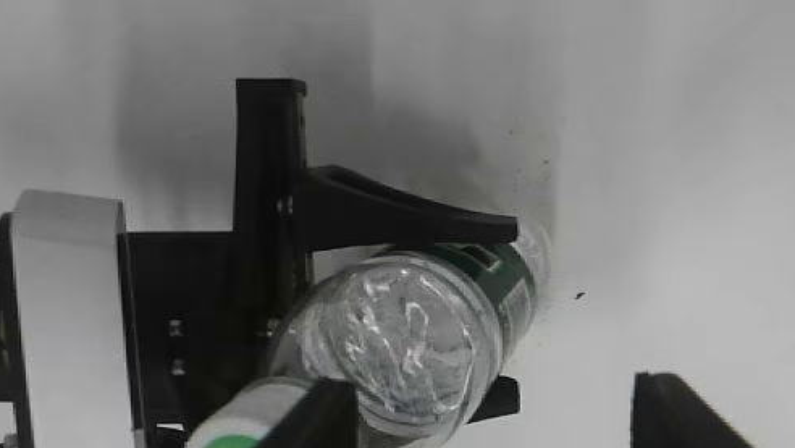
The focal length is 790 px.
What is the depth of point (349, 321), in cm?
22.6
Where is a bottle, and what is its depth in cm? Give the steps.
Position in the image: (419, 325)
Endpoints: (368, 261), (484, 393)
Span in the image = √((484 − 368)² + (393 − 261)²) = 176 px
True span ≈ 5.2 cm
Distance from the camera = focal length × true span ÷ span in the image = 790 × 5.2 ÷ 176 = 23.3 cm
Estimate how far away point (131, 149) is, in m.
0.35
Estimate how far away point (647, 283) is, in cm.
30.5
